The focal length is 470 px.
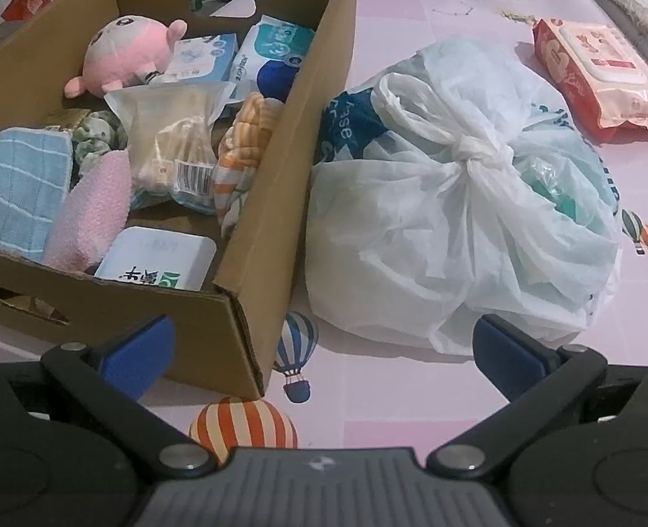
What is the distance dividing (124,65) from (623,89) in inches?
20.15

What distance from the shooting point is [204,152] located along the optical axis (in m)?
0.33

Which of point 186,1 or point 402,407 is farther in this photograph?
point 186,1

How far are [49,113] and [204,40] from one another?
18.5 centimetres

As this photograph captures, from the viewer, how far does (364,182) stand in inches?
10.24

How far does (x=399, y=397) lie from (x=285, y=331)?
0.08 m

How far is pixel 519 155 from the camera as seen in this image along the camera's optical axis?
10.73 inches

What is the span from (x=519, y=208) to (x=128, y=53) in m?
0.37

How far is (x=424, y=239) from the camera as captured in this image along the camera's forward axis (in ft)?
0.83

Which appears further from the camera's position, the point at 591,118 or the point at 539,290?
the point at 591,118

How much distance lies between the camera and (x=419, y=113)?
27.7cm

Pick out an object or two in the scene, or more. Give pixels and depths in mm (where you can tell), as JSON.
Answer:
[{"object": "cardboard box", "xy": [253, 266]}, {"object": "white plastic bag", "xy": [460, 228], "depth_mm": 253}]

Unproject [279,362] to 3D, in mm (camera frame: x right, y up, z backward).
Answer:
(-26, -60, -276)

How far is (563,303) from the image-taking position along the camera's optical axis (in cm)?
26.5

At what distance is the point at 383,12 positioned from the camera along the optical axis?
611mm

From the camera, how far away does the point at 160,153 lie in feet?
1.04

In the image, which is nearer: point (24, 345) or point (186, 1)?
point (24, 345)

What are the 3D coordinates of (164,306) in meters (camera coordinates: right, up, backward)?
(-0.066, -0.019, -0.185)
